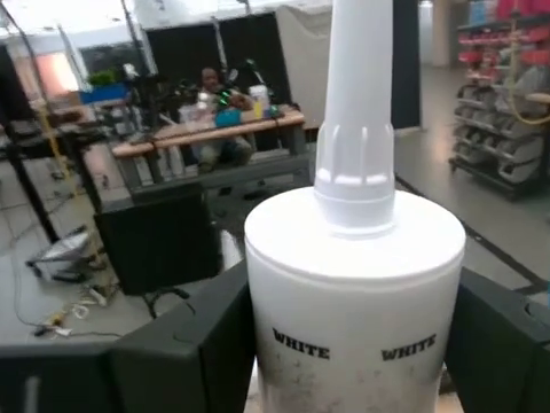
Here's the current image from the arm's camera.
> In this picture, how far from the camera is the point at (518, 200)? (Unit: mm)
approx. 2559 mm
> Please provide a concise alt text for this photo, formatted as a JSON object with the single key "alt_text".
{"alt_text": "A cartridge with a tapered nozzle held upright between dark gripper fingers, with a person seated at a workbench in the background."}
> Estimate depth: the point at (542, 107). (Unit: mm)
approx. 2198 mm
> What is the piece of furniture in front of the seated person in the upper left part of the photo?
It is a workbench with a wooden-looking top.
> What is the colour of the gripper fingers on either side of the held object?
The gripper fingers are black.
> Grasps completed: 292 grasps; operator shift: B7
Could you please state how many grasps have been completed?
292 grasps
